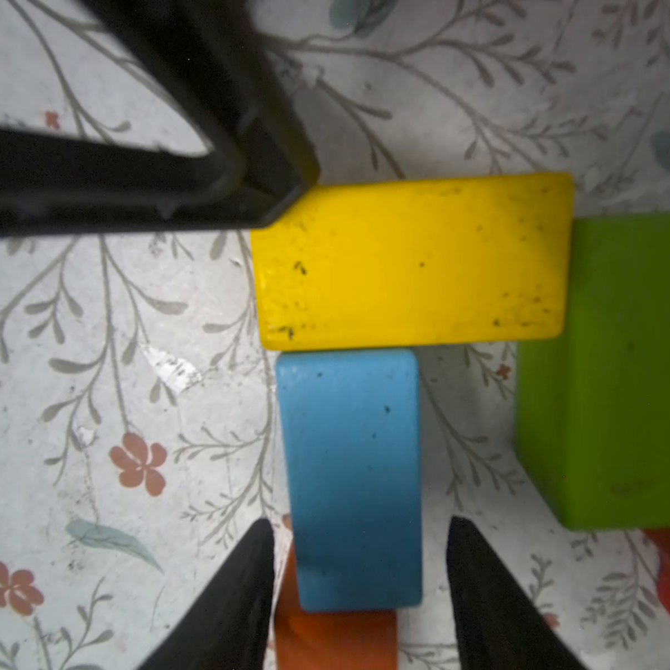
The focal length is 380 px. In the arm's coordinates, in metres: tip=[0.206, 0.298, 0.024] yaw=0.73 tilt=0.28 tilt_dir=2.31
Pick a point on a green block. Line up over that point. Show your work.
Green block: at (630, 372)
Spot straight below the gripper: (368, 542)
Error right in the image ≈ 0.048 m
Error up in the image ≈ 0.047 m
Image right, in the arm's axes = (cos(yaw), sin(yaw)) = (cos(0.73), sin(0.73)) = (0.745, 0.667)
Image up, in the arm's axes = (-sin(yaw), cos(yaw)) = (-0.667, 0.745)
Move = error right × image right + error up × image up = 0.048 × (0.745, 0.667) + 0.047 × (-0.667, 0.745) = (0.004, 0.067) m
Target = tip + move = (0.206, 0.298) + (0.004, 0.067) = (0.210, 0.365) m
Distance to move = √(0.004² + 0.067²) = 0.067 m
Lined up before moving (within 0.02 m)? 0.067 ≥ 0.02, so no
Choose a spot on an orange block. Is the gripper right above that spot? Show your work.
Orange block: at (334, 640)
Spot straight below the gripper: (368, 542)
Error right in the image ≈ -0.008 m
Error up in the image ≈ -0.015 m
Image right, in the arm's axes = (cos(yaw), sin(yaw)) = (cos(0.73), sin(0.73)) = (0.745, 0.667)
Image up, in the arm's axes = (-sin(yaw), cos(yaw)) = (-0.667, 0.745)
Move = error right × image right + error up × image up = -0.008 × (0.745, 0.667) + (-0.015) × (-0.667, 0.745) = (0.004, -0.017) m
Target = tip + move = (0.206, 0.298) + (0.004, -0.017) = (0.210, 0.281) m
Distance to move = √(0.004² + (-0.017)²) = 0.017 m
Lined up (within 0.02 m)? 0.017 < 0.02, so yes
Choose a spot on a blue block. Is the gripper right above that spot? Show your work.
Blue block: at (348, 464)
Spot straight below the gripper: (368, 542)
Error right in the image ≈ -0.005 m
Error up in the image ≈ 0.027 m
Image right, in the arm's axes = (cos(yaw), sin(yaw)) = (cos(0.73), sin(0.73)) = (0.745, 0.667)
Image up, in the arm's axes = (-sin(yaw), cos(yaw)) = (-0.667, 0.745)
Move = error right × image right + error up × image up = -0.005 × (0.745, 0.667) + 0.027 × (-0.667, 0.745) = (-0.022, 0.017) m
Target = tip + move = (0.206, 0.298) + (-0.022, 0.017) = (0.184, 0.315) m
Distance to move = √((-0.022)² + 0.017²) = 0.028 m
Lined up (within 0.02 m)? 0.028 ≥ 0.02, so no
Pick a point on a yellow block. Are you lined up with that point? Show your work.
Yellow block: at (412, 261)
Spot straight below the gripper: (368, 542)
Error right in the image ≈ 0.007 m
Error up in the image ≈ 0.066 m
Image right, in the arm's axes = (cos(yaw), sin(yaw)) = (cos(0.73), sin(0.73)) = (0.745, 0.667)
Image up, in the arm's axes = (-sin(yaw), cos(yaw)) = (-0.667, 0.745)
Move = error right × image right + error up × image up = 0.007 × (0.745, 0.667) + 0.066 × (-0.667, 0.745) = (-0.039, 0.054) m
Target = tip + move = (0.206, 0.298) + (-0.039, 0.054) = (0.167, 0.352) m
Distance to move = √((-0.039)² + 0.054²) = 0.067 m
Lined up (within 0.02 m)? 0.067 ≥ 0.02, so no
